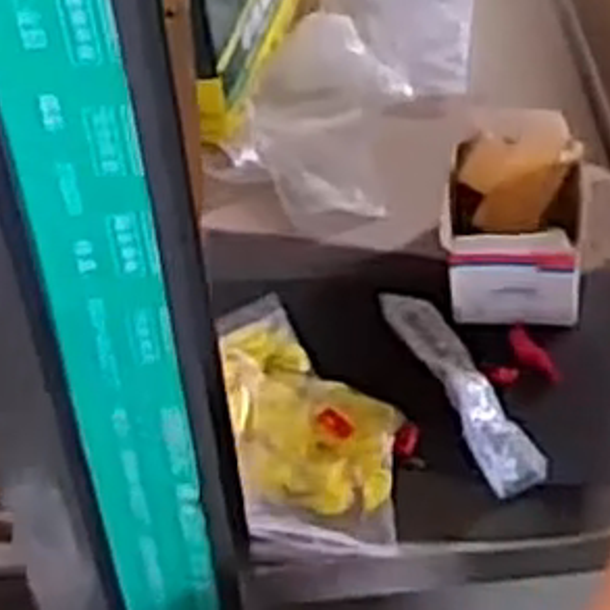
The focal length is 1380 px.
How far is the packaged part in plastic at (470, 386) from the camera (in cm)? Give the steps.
Endpoints: (395, 293), (527, 490)
Physical size ≈ 16.5 cm
Size in pixels = √((527 − 395)² + (490 − 293)²) = 237 px
Depth = focal length × physical size / size in pixels = 1380 × 16.5 / 237 = 96.1 cm
